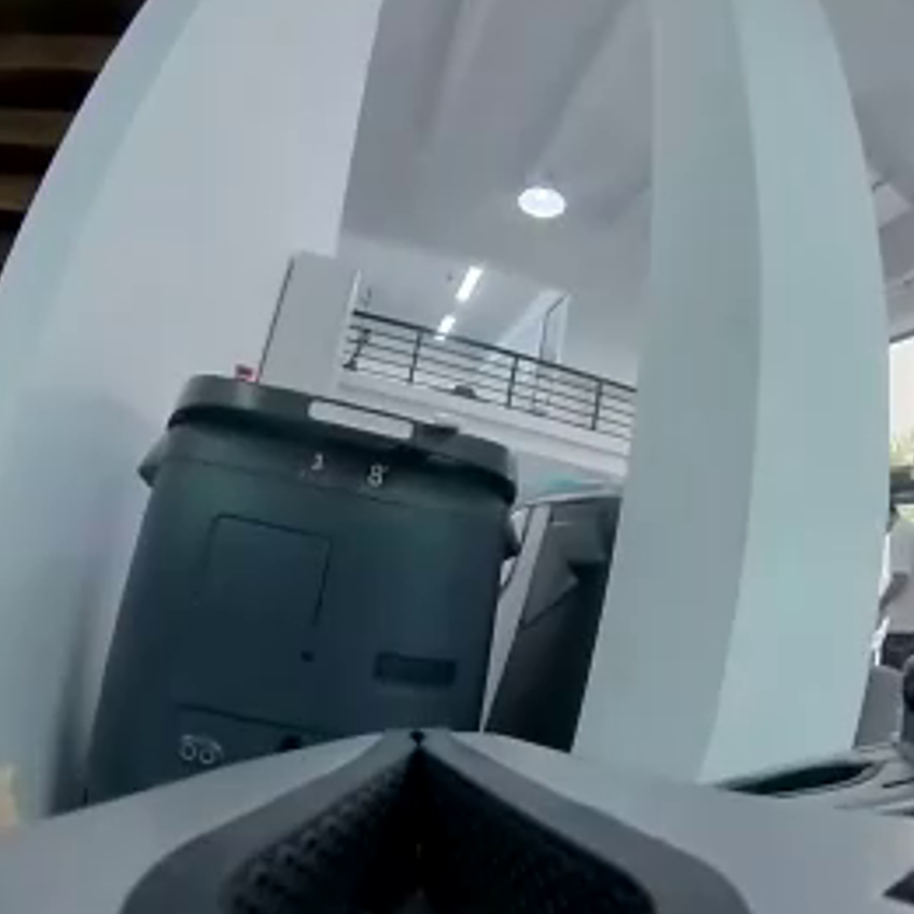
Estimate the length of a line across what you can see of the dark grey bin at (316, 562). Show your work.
True size ≈ 51.4 cm
Edges: (127, 583), (489, 650)
Size in pixels = sqrt((489 - 127)^2 + (650 - 583)^2) = 368 px
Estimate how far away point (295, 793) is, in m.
0.080
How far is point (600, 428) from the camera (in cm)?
648.9
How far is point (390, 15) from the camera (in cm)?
366.9
